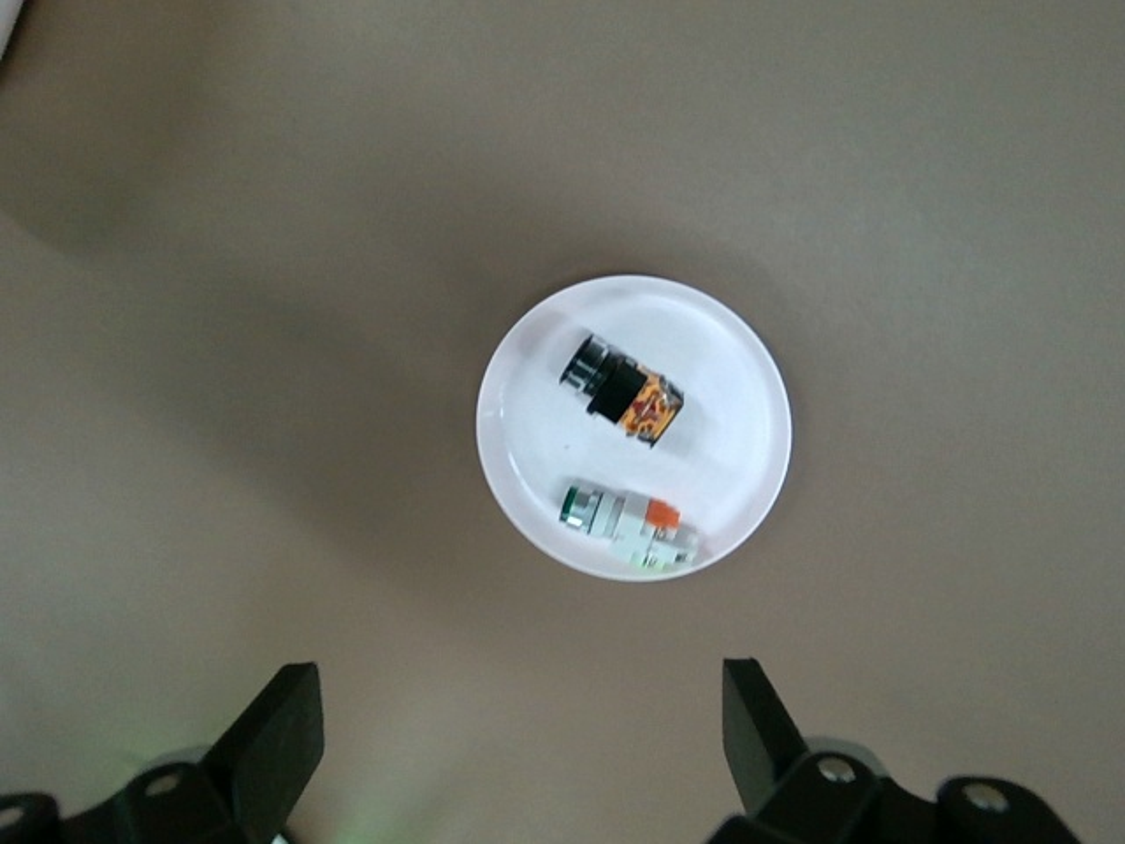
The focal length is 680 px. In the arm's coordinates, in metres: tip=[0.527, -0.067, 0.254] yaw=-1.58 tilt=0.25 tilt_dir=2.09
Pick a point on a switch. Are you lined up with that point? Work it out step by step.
Switch: at (623, 392)
Going straight down, the gripper lands at: (633, 431)
Gap right in the image ≈ -0.006 m
Gap up in the image ≈ 0.022 m
Image right, in the arm's axes = (cos(yaw), sin(yaw)) = (cos(-1.58), sin(-1.58)) = (-0.009, -1.000)
Image up, in the arm's axes = (-sin(yaw), cos(yaw)) = (1.000, -0.009)
Move = gap right · image right + gap up · image up = -0.006 · (-0.009, -1.000) + 0.022 · (1.000, -0.009) = (0.022, 0.006) m
New position = tip + move = (0.527, -0.067) + (0.022, 0.006) = (0.549, -0.061) m
Distance to move = √(0.022² + 0.006²) = 0.023 m
Lined up (within 0.02 m)? 0.023 ≥ 0.02, so no
